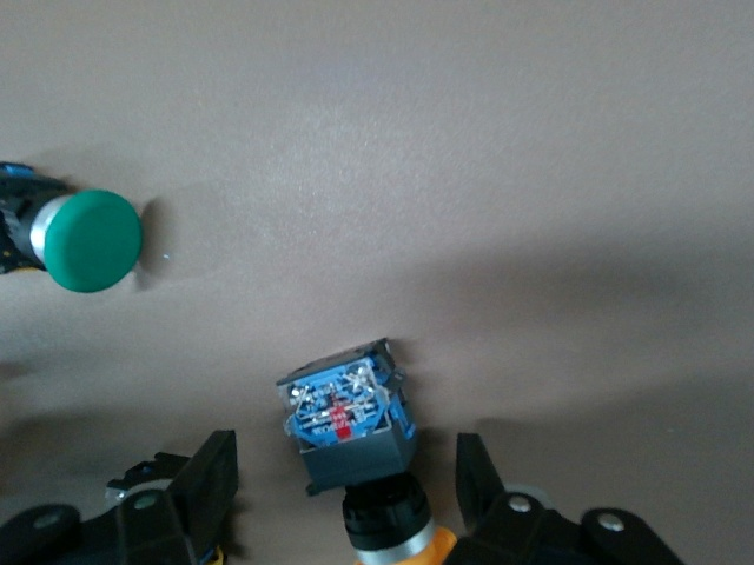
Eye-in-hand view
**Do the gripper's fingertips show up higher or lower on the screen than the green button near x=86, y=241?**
lower

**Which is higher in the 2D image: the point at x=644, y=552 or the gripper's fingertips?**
the gripper's fingertips

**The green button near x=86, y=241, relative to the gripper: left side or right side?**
left

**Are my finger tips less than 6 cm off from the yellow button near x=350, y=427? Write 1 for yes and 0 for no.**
1

